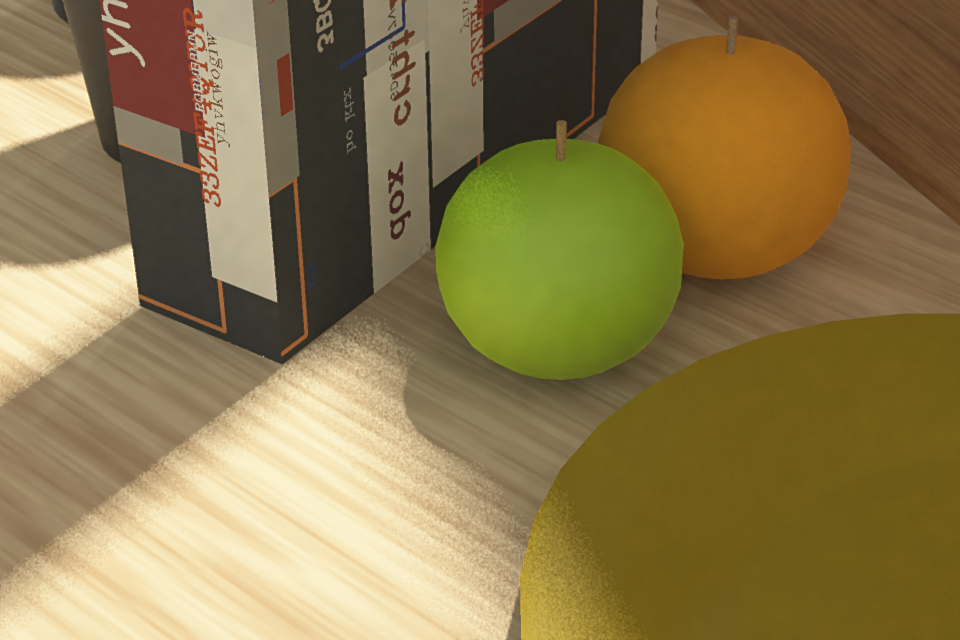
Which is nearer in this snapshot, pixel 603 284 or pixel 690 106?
pixel 603 284

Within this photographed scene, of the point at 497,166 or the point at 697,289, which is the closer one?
the point at 497,166

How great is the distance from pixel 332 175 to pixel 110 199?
10.9 centimetres

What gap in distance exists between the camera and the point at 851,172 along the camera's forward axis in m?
0.59

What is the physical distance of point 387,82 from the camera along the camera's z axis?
506 mm

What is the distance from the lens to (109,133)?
0.59 m

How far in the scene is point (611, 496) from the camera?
44.2 centimetres

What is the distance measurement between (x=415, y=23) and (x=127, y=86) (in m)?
0.08

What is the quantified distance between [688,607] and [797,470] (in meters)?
0.06

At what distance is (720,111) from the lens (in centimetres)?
50.0

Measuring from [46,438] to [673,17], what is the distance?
29.7cm

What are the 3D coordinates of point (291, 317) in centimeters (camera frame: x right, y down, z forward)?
(-4.9, -0.1, 50.3)

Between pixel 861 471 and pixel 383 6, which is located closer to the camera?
pixel 861 471

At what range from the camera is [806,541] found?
0.44 m

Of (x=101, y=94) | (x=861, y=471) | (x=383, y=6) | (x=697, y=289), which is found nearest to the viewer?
(x=861, y=471)

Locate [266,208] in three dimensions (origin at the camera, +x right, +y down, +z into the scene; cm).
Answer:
(-5.3, -2.8, 48.0)

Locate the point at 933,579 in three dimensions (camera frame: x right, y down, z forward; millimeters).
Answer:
(101, 58, 431)

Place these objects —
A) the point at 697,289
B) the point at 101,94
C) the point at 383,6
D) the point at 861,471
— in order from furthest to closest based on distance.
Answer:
the point at 101,94, the point at 697,289, the point at 383,6, the point at 861,471

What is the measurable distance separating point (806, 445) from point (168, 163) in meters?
0.18

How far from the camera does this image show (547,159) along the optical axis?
47.9 centimetres

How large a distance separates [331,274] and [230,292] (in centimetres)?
2.8

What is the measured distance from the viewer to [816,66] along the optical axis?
0.63 metres

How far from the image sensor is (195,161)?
0.49 metres
